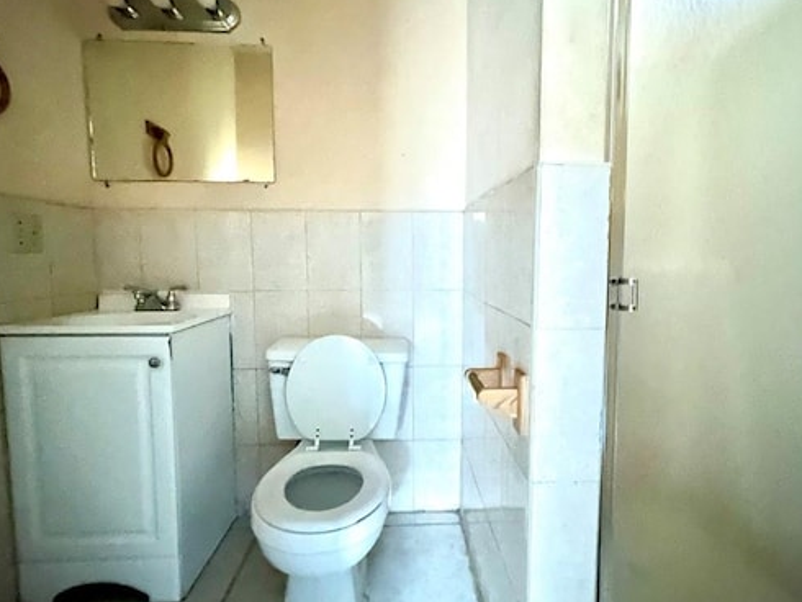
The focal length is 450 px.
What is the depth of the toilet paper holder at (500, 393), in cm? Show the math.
Edges: (465, 369), (527, 428)
Real span ≈ 18.1 cm
Span in the image = √((527 − 465)² + (428 − 369)²) = 86 px
Distance = focal length × real span / span in the image = 450 × 18.1 / 86 = 94.7 cm
